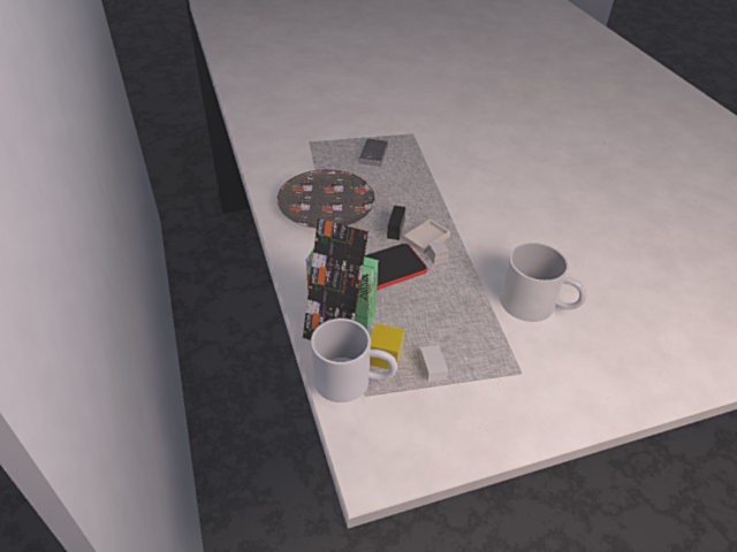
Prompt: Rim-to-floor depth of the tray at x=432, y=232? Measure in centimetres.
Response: 0.8

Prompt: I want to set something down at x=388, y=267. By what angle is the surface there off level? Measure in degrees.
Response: 0

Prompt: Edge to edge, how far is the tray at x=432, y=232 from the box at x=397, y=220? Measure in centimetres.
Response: 0.6

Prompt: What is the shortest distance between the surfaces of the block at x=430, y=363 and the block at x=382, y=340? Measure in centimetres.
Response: 2.5

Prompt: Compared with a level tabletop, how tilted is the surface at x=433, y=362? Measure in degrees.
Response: 1

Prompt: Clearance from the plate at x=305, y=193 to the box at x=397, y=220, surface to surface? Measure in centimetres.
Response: 4.0

